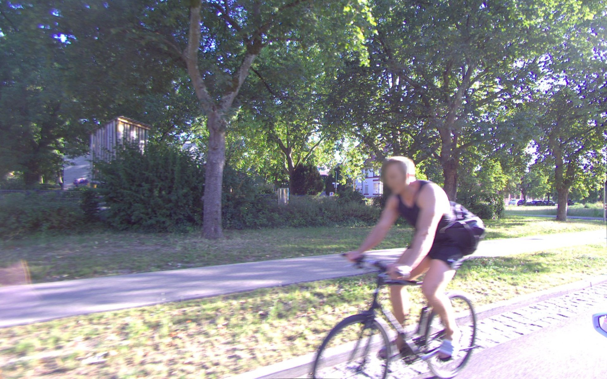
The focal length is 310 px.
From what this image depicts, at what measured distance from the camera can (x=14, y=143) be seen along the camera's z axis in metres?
21.7

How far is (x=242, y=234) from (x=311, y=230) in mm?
2121

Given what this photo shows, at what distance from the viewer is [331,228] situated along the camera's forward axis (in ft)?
32.3

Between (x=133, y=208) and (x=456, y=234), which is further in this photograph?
(x=133, y=208)

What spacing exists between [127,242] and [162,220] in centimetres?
175

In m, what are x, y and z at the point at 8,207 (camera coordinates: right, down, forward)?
(-6.97, 0.34, 7.29)

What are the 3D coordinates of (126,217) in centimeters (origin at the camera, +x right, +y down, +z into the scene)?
(-549, 77, 954)

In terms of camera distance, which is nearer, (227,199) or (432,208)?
(432,208)

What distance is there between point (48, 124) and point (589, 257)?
30.8 metres

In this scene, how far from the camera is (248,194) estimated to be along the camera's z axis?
9.84 m

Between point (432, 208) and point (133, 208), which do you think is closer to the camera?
point (432, 208)

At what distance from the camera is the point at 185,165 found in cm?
940

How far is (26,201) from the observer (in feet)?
25.3

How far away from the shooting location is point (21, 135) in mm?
21791

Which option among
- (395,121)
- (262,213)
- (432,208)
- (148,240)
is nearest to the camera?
(432,208)

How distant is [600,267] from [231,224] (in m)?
9.11

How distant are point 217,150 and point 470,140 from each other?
31.1 feet

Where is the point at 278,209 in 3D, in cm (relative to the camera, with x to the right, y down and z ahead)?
(-97, 62, 1131)

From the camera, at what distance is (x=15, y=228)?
7270mm

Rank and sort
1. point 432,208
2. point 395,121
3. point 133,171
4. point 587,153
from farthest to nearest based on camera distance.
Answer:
point 587,153, point 395,121, point 133,171, point 432,208

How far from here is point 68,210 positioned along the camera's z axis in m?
7.94

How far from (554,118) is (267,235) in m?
16.0

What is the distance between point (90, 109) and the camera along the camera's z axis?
927cm
